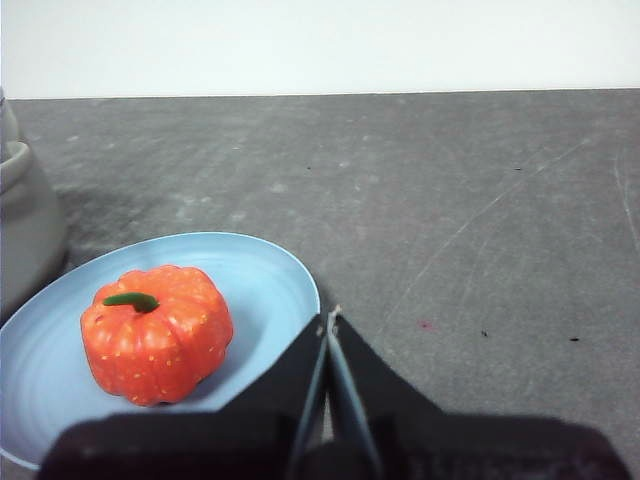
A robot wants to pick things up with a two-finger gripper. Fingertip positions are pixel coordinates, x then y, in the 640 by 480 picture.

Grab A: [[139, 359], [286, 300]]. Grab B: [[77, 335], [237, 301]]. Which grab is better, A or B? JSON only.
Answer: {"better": "B", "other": "finger_hits_object"}

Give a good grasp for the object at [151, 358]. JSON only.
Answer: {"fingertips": [[73, 359], [234, 295]]}

